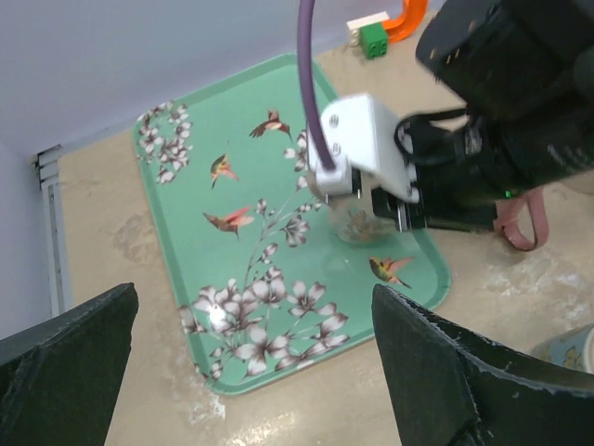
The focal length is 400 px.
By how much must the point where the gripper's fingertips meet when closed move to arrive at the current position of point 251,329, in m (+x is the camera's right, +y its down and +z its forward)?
(-0.037, 0.099, 0.316)

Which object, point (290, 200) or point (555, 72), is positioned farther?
point (290, 200)

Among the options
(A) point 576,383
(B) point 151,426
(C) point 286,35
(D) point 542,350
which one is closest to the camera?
(A) point 576,383

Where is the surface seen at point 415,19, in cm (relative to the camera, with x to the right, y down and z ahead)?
(17.9, -31.0, 61.5)

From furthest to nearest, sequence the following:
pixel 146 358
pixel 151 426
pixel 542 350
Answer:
1. pixel 146 358
2. pixel 151 426
3. pixel 542 350

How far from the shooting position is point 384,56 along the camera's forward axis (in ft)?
2.073

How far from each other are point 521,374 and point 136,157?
2.018 ft

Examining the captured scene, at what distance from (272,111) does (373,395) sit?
412 mm

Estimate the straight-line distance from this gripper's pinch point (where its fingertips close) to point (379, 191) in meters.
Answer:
0.142

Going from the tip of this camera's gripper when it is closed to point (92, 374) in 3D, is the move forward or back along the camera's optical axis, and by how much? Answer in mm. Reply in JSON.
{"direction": "back", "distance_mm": 41}

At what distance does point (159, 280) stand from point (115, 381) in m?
0.404

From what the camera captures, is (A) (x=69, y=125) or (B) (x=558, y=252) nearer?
(B) (x=558, y=252)

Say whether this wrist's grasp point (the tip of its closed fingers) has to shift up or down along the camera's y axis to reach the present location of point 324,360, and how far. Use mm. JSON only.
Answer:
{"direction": "down", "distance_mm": 127}

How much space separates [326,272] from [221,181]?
0.199 m

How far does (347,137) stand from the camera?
246 mm

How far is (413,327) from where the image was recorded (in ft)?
0.346

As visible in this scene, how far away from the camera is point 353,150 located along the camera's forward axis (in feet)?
0.797

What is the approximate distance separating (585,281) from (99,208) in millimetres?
623

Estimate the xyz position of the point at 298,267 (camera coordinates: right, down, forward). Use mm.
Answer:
(1, 54, 491)

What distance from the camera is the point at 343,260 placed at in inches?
19.23

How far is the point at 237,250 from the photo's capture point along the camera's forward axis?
510 mm

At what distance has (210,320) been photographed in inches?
18.66

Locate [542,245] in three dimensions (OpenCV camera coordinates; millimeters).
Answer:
(283, 26, 474)

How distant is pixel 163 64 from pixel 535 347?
2.022ft

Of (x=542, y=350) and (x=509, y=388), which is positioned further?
(x=542, y=350)

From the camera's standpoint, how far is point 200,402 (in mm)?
436

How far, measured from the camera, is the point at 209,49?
0.614 m
